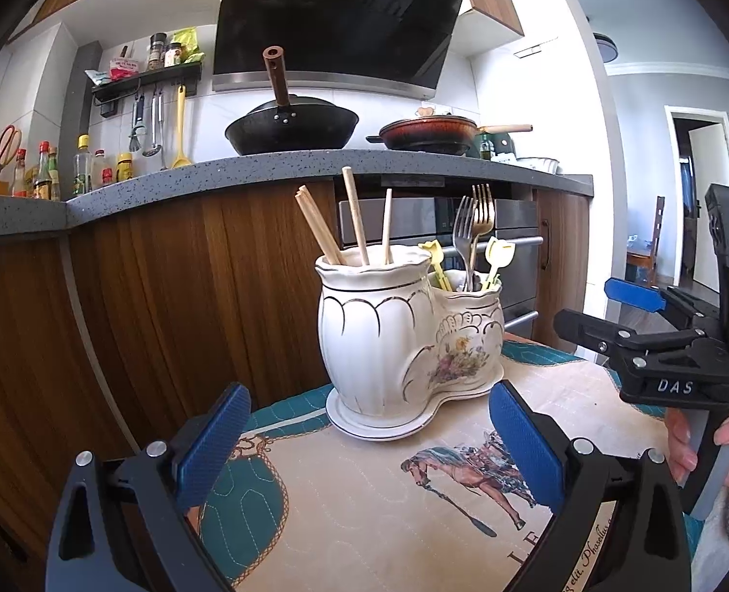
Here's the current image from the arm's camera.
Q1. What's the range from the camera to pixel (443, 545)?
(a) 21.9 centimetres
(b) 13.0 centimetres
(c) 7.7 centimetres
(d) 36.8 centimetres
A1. (b) 13.0 centimetres

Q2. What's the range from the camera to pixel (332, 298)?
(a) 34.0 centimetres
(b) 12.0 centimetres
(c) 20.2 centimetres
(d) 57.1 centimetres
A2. (c) 20.2 centimetres

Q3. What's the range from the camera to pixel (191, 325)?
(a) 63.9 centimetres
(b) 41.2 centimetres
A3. (b) 41.2 centimetres

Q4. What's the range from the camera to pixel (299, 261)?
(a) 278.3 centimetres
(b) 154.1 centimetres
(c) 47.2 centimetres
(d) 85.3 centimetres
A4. (c) 47.2 centimetres

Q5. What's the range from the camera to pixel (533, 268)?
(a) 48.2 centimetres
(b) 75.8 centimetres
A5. (b) 75.8 centimetres

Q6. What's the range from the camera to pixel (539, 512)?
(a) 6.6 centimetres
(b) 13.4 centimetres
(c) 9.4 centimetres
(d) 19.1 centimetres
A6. (b) 13.4 centimetres

